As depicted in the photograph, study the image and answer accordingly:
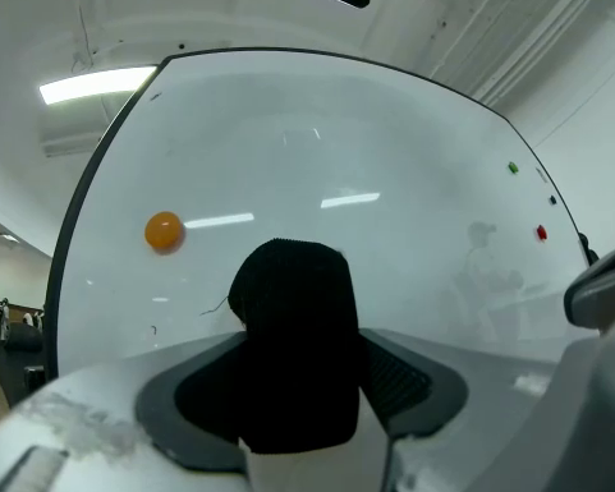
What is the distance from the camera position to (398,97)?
269mm

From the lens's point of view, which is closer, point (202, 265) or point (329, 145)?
point (202, 265)

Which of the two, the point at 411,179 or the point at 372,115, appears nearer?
the point at 411,179

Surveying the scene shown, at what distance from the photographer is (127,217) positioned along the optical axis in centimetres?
12.3

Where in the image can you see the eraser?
(295, 336)

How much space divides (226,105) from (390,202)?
0.730 ft

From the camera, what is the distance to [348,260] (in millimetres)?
143

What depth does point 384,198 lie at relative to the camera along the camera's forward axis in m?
0.170

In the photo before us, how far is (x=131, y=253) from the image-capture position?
0.115 m

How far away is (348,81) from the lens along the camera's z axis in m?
0.260

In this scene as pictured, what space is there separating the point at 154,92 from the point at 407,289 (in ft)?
1.344

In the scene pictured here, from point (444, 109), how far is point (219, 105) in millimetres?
426

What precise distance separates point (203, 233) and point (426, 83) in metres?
0.592

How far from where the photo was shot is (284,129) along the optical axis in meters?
0.186

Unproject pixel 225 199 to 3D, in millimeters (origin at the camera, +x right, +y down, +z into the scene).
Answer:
(-66, -37, 145)

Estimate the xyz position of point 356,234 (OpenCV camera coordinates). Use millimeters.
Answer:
(39, -9, 151)

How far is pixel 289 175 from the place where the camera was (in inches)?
6.42

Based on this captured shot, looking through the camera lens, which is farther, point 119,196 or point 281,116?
point 281,116
